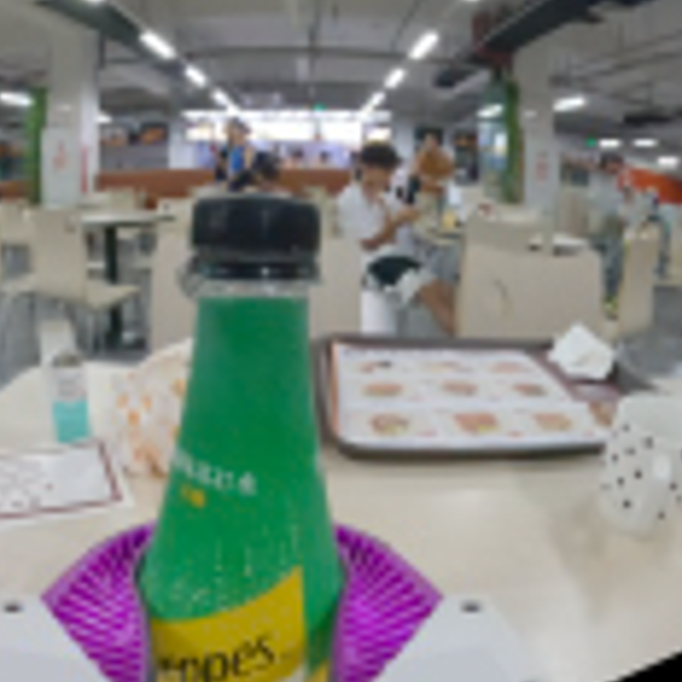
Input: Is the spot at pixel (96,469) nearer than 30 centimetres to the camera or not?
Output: Nope.
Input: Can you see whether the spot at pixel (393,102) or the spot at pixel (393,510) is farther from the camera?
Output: spot at pixel (393,102)
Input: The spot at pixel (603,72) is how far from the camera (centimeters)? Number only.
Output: 598
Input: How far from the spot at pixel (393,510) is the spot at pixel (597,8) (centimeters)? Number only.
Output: 538
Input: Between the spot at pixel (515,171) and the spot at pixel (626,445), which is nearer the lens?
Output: spot at pixel (626,445)
